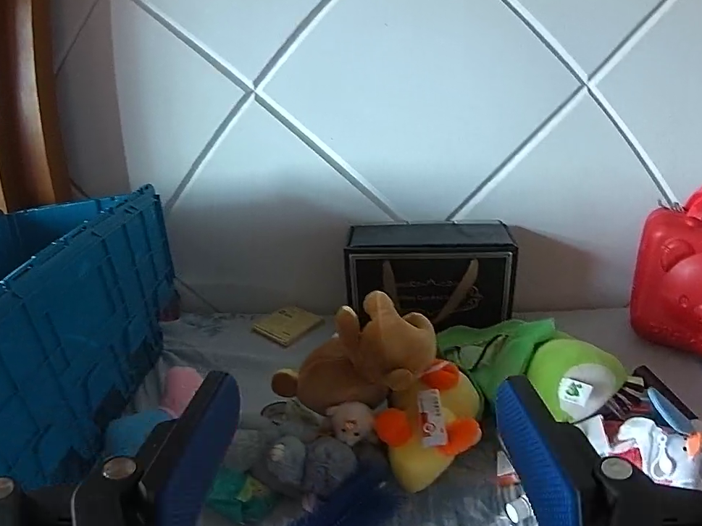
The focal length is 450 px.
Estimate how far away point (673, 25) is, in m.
0.605
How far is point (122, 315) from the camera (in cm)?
54.6
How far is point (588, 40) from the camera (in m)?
0.649
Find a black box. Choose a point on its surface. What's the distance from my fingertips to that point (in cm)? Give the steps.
Where the fingertips would meet: at (367, 386), depth ~ 12.9 cm
Black box: at (455, 274), depth ~ 70.3 cm
Ahead = object depth - fingertip depth = 70.3 - 12.9 = 57.4 cm
Right of the fingertips ~ 14.5 cm
Down from the fingertips ~ -1.9 cm
Straight-line distance = sqrt(ahead**2 + right**2 + down**2) = sqrt(57.4**2 + 14.5**2 + (-1.9)**2) = 59.2 cm
